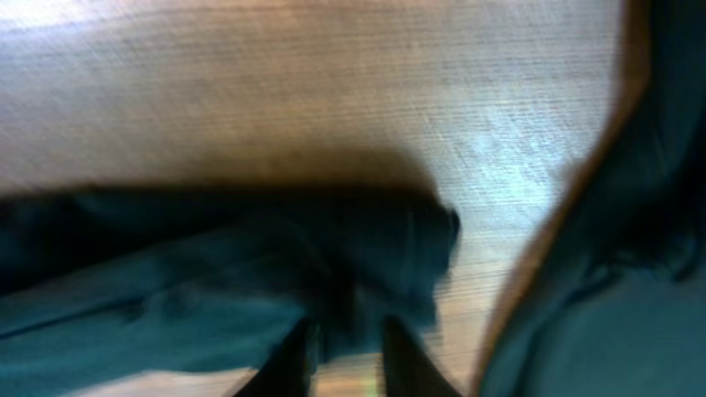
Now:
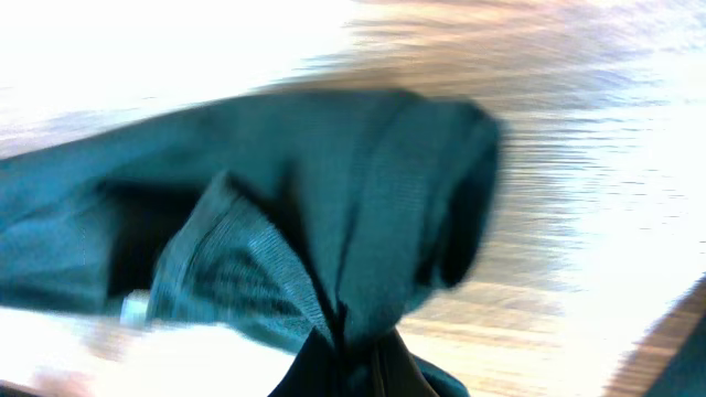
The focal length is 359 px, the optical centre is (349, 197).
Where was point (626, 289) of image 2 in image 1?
[512, 222]
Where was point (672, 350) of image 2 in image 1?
[536, 260]
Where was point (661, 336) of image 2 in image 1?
[530, 252]
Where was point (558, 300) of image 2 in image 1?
[468, 240]
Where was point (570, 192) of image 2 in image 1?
[480, 154]
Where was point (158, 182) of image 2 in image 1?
[50, 187]
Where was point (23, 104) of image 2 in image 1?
out of view
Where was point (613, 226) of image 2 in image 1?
[507, 177]
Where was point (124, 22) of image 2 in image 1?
out of view
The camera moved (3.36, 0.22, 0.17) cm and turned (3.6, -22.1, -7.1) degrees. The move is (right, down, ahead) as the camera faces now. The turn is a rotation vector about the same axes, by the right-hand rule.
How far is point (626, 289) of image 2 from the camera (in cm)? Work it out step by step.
Match in image 1: (512, 222)
Lens distortion: small
Without the rotation = (512, 222) rotated by (-3.6, 22.1, 7.1) degrees = (722, 294)
Parallax in x = 722 − 626 = 96 px
Pixels from centre = 722 − 349 = 373 px
Depth = (focal length × move right − pixels from centre × move ahead) ÷ parallax = (359 × 3.36 − 373 × 0.17) ÷ 96 = (1206.24 − 63.41) ÷ 96 = 1142.83 ÷ 96 = 11.9 cm
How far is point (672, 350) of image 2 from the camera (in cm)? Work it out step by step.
Match in image 1: (536, 260)
Lens distortion: small
Without the rotation = (536, 260) rotated by (-3.6, 22.1, 7.1) degrees = (761, 354)
Parallax in x = 761 − 672 = 89 px
Pixels from centre = 761 − 349 = 412 px
Depth = (focal length × move right − pixels from centre × move ahead) ÷ parallax = (359 × 3.36 − 412 × 0.17) ÷ 89 = (1206.24 − 70.04) ÷ 89 = 1136.2 ÷ 89 = 12.8 cm
